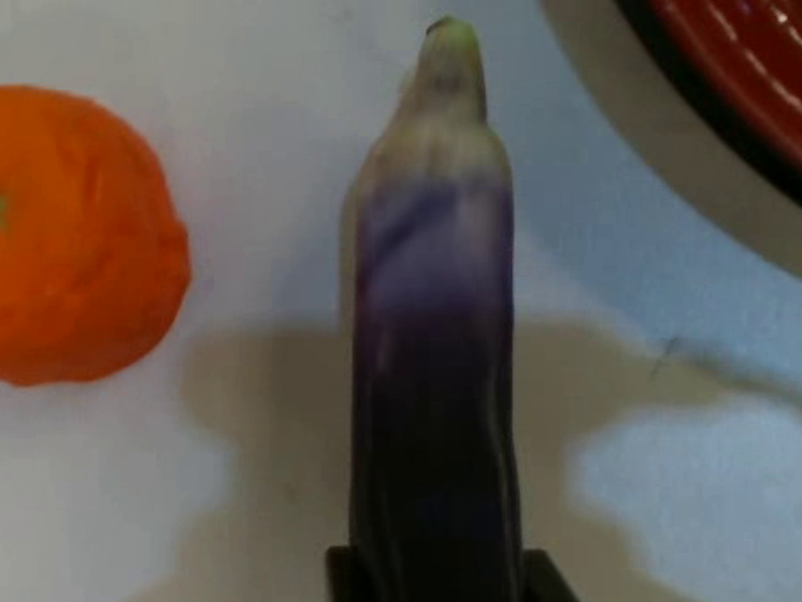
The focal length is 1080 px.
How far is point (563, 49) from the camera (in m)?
0.233
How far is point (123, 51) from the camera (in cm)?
25.6
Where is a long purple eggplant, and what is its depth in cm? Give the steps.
Location: (436, 536)
Endpoints: (355, 402), (509, 399)
Apparent size = sqrt((509 - 355)^2 + (402 - 399)^2) = 154 px
Actual size ≈ 2.3 cm
Depth = focal length * actual size / apparent size = 1080 * 2.3 / 154 = 16.1 cm
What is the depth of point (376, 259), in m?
0.166
